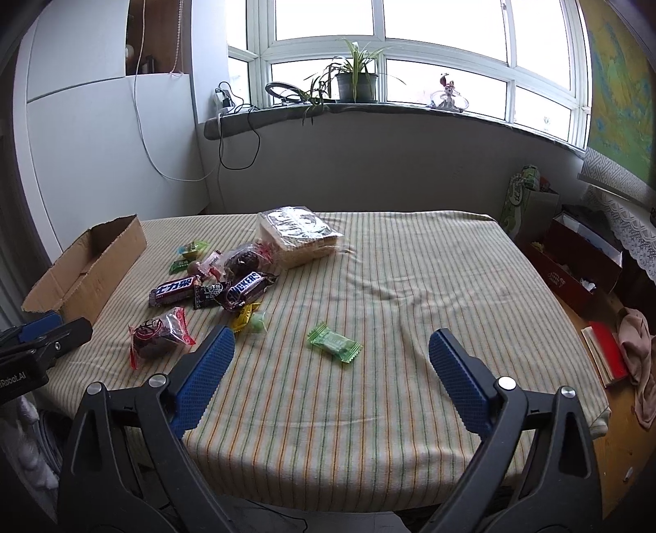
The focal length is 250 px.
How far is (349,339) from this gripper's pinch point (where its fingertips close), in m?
0.100

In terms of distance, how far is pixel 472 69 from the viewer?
3.356ft

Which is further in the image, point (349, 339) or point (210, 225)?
point (210, 225)

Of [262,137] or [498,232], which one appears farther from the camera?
[262,137]

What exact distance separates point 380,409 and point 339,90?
2.633ft

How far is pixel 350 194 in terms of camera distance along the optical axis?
80.9 centimetres

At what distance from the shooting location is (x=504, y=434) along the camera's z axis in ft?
0.134

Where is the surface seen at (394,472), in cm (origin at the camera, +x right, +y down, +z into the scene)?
(4.4, 14.6, 12.3)

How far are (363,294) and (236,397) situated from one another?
0.559 ft

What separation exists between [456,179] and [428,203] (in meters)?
0.130

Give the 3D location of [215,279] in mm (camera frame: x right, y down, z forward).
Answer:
(-152, 26, 312)

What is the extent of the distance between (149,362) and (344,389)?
0.645 feet

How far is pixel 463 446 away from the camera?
12.9 cm

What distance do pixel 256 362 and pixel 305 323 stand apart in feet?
0.207

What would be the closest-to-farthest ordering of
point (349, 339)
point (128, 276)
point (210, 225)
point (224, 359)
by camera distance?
1. point (224, 359)
2. point (349, 339)
3. point (128, 276)
4. point (210, 225)

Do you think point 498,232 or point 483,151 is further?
point 483,151

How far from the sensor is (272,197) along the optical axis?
83.9 cm

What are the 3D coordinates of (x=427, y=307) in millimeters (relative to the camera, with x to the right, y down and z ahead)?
(104, 51, 251)

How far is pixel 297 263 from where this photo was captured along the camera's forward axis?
321 millimetres

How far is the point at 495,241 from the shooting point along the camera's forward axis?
0.350 metres

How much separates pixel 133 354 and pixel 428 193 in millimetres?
852

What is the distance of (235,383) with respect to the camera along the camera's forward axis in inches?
7.37

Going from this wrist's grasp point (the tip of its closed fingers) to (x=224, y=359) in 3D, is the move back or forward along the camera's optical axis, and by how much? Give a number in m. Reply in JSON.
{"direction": "back", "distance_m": 0.033}

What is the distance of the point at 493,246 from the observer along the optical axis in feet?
1.113

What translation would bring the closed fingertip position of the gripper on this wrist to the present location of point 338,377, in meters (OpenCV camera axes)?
(0.006, 0.061, 0.065)

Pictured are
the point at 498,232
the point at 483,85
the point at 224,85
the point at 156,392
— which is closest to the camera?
the point at 156,392

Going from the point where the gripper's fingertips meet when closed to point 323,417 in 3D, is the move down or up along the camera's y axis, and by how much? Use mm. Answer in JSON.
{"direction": "down", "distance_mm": 83}
